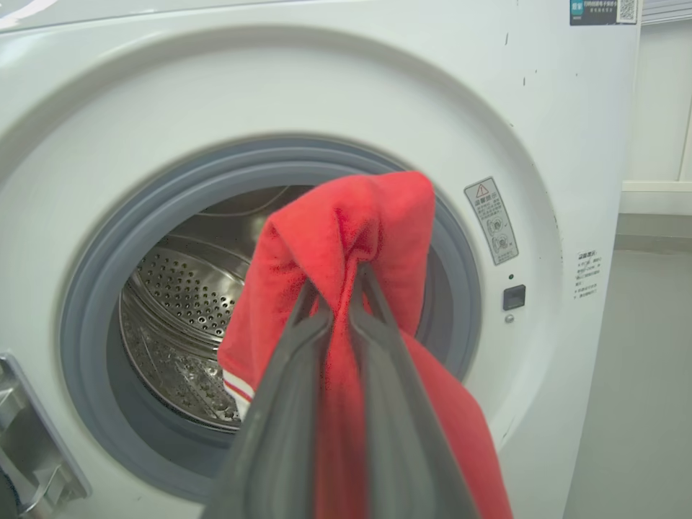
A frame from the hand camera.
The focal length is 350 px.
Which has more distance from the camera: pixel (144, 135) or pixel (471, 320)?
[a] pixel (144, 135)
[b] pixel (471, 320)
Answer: [b]
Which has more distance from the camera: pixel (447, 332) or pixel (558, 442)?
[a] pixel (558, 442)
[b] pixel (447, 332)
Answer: [a]
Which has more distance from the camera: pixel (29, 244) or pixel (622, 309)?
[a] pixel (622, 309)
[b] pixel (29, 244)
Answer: [a]
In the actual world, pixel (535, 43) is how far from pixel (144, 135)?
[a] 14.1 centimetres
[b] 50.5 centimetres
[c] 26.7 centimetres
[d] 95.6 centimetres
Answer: [c]
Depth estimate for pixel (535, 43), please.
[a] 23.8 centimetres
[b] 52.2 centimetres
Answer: [a]
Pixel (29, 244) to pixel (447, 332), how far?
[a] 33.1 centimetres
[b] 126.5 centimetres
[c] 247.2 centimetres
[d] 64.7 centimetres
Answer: [a]
